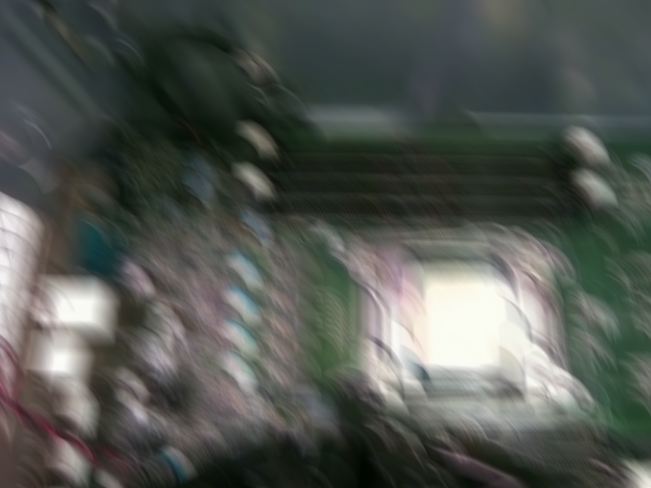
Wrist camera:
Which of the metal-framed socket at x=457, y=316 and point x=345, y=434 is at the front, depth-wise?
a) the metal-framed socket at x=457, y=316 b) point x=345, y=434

b

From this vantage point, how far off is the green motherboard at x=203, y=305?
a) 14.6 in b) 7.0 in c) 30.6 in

b

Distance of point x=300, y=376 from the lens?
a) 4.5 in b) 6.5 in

b

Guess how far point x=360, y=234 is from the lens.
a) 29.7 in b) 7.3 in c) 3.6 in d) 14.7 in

b

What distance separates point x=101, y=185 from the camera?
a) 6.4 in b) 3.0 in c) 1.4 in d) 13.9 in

a

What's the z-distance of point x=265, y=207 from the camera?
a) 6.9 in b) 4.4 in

a

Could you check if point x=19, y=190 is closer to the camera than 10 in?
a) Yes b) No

a

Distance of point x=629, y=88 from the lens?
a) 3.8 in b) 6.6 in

b

